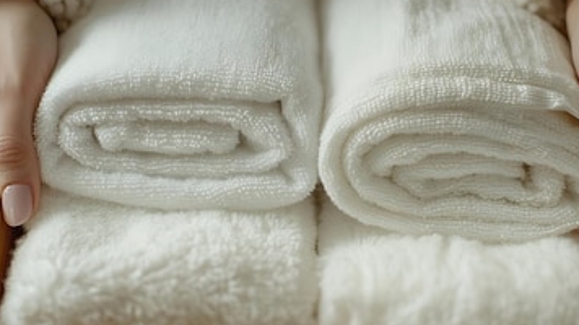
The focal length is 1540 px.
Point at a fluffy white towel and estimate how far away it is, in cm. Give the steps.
Position in the image: (161, 283)
Edges: (5, 286), (314, 280)
Span in pixels = √((314 - 5)² + (286 - 280)²) = 309 px
True span ≈ 14.5 cm
Distance = focal length · true span / span in pixels = 1540 · 14.5 / 309 = 72.3 cm
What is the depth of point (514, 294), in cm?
72.2
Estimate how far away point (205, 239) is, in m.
0.74
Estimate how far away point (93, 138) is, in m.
0.76
